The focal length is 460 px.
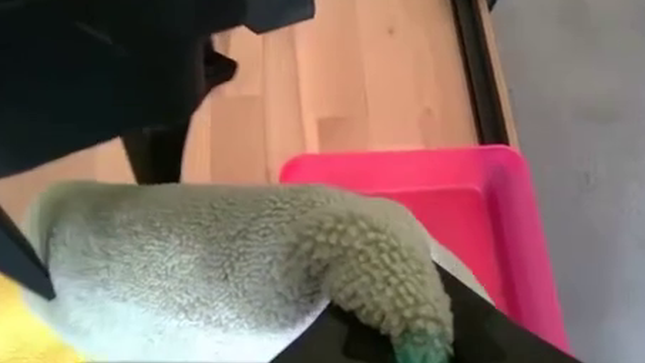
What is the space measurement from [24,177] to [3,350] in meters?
0.14

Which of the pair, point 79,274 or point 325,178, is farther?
point 325,178

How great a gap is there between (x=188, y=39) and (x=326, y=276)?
5.1 centimetres

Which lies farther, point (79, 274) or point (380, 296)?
point (79, 274)

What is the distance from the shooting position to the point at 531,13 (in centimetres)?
155.9

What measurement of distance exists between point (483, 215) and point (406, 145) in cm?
9.2

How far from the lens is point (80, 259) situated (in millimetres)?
152

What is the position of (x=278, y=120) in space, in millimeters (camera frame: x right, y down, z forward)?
(-39, -55, 427)

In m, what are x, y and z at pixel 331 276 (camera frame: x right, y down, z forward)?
(0.002, 0.018, 0.087)

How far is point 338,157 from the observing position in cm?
35.5

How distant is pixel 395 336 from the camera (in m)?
0.07

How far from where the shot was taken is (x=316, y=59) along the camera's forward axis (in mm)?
453

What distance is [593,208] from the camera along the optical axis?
4.279 feet

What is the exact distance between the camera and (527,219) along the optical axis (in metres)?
0.35

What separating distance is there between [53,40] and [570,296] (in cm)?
136.5

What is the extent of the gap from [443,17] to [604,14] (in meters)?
1.46

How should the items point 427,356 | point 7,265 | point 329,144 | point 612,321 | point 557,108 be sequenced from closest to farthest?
point 427,356 < point 7,265 < point 329,144 < point 612,321 < point 557,108

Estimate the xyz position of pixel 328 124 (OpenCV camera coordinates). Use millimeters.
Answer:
(6, -52, 428)

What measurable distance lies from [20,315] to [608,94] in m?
1.64

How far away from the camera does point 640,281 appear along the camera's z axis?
4.054 ft

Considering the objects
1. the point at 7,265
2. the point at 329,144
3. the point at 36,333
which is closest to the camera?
the point at 7,265

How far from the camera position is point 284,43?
457 mm

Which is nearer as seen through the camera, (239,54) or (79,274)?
(79,274)
